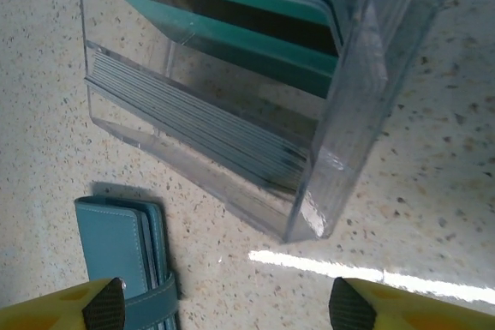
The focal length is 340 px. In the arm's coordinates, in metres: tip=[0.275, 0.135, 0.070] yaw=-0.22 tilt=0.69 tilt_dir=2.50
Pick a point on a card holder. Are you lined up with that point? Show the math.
Card holder: at (122, 231)
Where the gripper would land, going straight down: (314, 228)
Offset right in the picture ≈ -0.115 m
Offset up in the picture ≈ -0.024 m
Picture right, in the arm's axes = (cos(yaw), sin(yaw)) = (cos(-0.22), sin(-0.22)) = (0.976, -0.218)
Picture up, in the arm's axes = (-sin(yaw), cos(yaw)) = (0.218, 0.976)
Move = offset right · picture right + offset up · picture up = -0.115 · (0.976, -0.218) + (-0.024) · (0.218, 0.976) = (-0.117, 0.002) m
New position = tip + move = (0.275, 0.135) + (-0.117, 0.002) = (0.158, 0.137) m
Distance to move = √((-0.117)² + 0.002²) = 0.117 m
Lined up (within 0.02 m)? 0.117 ≥ 0.02, so no
